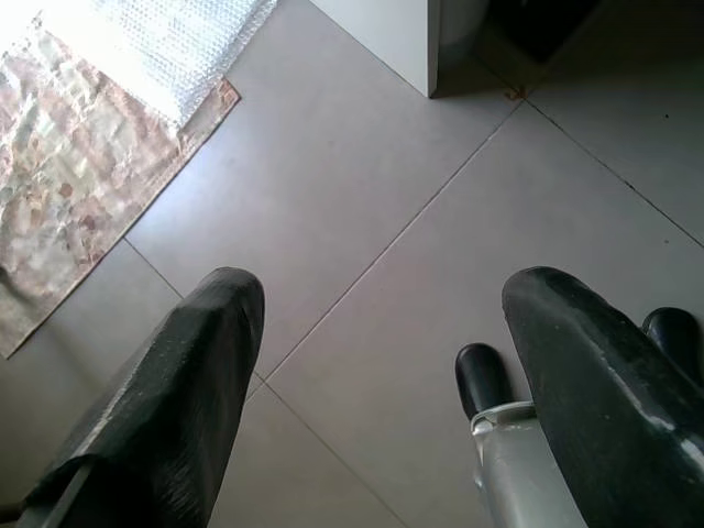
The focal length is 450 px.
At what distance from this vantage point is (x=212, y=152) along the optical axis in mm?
704

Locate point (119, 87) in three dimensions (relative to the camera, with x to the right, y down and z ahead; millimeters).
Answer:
(-386, -291, 725)

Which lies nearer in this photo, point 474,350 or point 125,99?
point 474,350

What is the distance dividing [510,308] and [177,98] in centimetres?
73.6

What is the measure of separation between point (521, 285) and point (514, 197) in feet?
1.91

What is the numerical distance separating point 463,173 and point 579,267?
0.21m

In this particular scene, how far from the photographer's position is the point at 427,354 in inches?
25.80

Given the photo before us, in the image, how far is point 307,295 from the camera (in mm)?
686

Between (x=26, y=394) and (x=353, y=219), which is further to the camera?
(x=26, y=394)

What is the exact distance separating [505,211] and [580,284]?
584 millimetres

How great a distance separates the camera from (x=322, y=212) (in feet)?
2.23

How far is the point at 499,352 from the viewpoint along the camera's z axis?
63.7 centimetres

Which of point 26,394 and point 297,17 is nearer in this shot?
point 297,17

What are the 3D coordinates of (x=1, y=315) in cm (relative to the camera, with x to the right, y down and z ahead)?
(-61.6, 8.6, 77.4)

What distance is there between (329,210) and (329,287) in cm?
11.7

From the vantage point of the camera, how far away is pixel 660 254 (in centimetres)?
60.1

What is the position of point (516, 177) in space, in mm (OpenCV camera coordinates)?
(227, -125, 633)

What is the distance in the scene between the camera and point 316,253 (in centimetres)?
68.3

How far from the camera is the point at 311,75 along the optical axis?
26.58 inches

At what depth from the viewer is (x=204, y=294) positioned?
85mm

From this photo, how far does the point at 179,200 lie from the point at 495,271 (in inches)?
19.71
